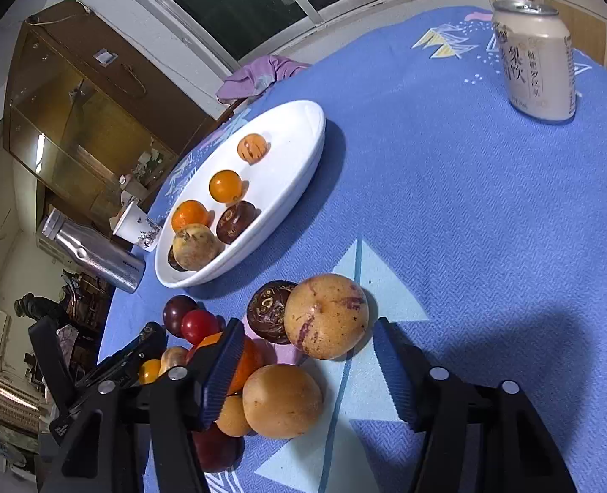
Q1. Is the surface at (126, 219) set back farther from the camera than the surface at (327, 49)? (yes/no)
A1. No.

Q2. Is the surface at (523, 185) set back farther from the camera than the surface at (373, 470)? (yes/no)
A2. Yes.

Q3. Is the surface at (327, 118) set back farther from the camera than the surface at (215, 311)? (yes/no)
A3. Yes.

